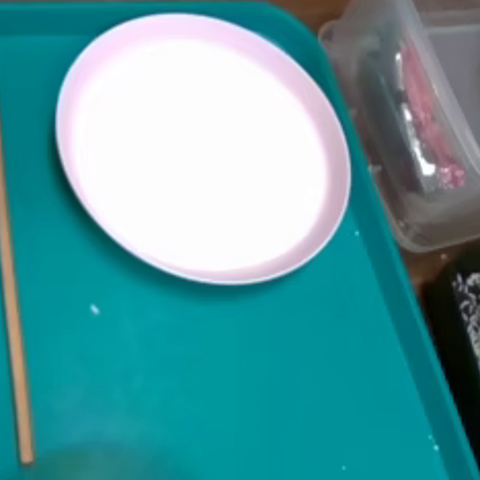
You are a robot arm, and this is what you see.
> Tell me how wide the smaller dish near (200, 132) is.
1: 38.8 cm
2: 18.4 cm
3: 82.0 cm
2
> How far away from the viewer does the smaller dish near (200, 132) sit?
1: 65.6 cm
2: 43.0 cm
2
